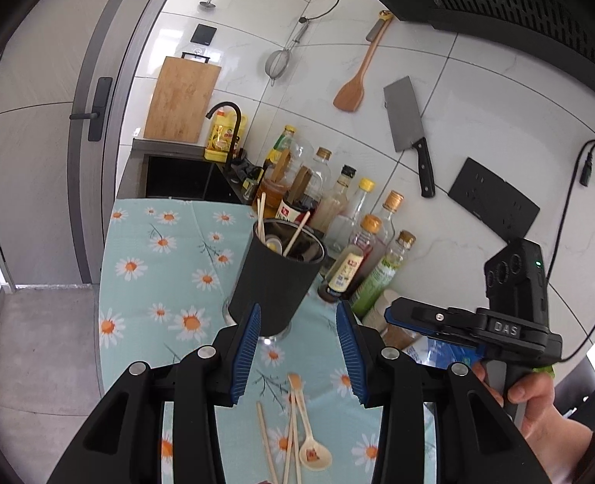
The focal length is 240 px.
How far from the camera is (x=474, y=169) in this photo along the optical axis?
335mm

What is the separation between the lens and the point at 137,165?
2.257 ft

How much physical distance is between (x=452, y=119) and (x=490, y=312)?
42.4 centimetres

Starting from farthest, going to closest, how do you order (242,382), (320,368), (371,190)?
(371,190)
(320,368)
(242,382)

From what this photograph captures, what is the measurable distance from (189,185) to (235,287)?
817 millimetres

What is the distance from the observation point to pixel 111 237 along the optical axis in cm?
38.3

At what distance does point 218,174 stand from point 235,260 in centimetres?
57.5

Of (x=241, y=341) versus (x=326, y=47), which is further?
(x=326, y=47)

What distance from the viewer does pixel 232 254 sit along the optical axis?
507 mm

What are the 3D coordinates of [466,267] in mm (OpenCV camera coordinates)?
(313, 45, 360)

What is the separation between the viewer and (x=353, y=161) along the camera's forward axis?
0.574m

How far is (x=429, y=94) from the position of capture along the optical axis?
392 millimetres

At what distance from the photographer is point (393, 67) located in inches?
17.69

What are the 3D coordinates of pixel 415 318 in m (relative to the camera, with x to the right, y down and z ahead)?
(0.090, 0.058, 0.160)

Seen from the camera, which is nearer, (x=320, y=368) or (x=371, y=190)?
(x=320, y=368)

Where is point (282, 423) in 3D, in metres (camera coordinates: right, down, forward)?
(-0.021, 0.237, 0.246)

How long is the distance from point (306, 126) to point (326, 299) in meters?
0.548

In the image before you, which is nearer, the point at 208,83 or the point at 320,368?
the point at 320,368

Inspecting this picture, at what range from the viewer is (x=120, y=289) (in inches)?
12.05

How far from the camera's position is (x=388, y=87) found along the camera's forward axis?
1.503 ft

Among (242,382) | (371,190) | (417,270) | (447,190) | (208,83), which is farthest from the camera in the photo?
(208,83)

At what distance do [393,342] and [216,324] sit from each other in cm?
32.2

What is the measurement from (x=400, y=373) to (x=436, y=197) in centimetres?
44.0
